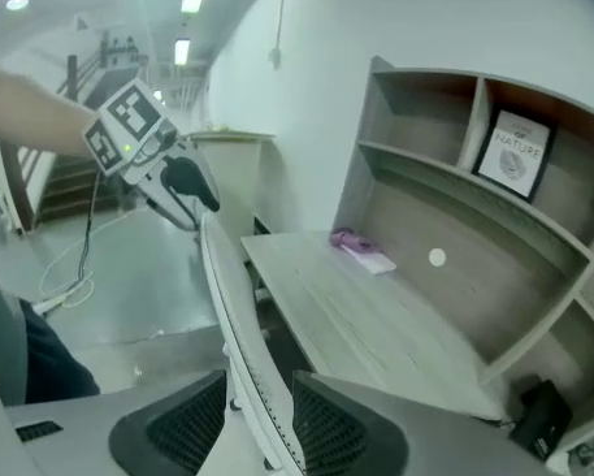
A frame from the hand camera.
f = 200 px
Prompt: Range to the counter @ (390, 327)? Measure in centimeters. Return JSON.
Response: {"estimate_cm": 40.7}

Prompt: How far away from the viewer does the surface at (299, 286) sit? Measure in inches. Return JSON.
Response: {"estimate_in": 18.7}

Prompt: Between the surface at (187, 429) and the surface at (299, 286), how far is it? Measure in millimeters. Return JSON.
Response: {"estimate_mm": 430}

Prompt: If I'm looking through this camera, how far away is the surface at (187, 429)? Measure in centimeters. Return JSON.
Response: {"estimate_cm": 4.9}

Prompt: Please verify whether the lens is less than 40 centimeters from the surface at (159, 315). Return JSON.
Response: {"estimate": false}

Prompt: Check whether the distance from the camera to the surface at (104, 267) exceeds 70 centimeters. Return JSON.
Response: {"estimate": true}

